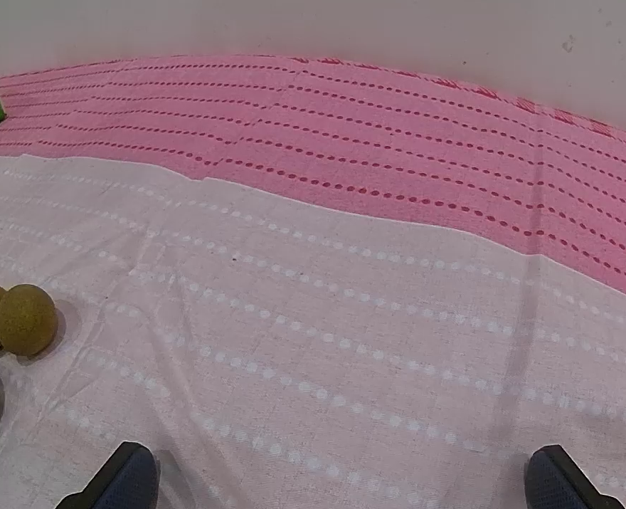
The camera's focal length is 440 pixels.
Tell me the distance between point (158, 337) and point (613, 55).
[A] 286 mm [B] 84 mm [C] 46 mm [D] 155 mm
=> A
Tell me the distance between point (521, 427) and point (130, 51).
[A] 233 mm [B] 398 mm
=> B
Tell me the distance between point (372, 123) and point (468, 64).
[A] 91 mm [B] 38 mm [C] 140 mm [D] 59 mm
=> A
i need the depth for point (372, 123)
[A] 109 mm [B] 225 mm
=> B
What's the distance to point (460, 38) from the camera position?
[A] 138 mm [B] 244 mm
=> B
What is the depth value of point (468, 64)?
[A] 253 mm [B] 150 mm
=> A
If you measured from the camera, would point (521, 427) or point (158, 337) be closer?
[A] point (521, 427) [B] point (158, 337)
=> A
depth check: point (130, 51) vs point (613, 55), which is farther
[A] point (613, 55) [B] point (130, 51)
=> B
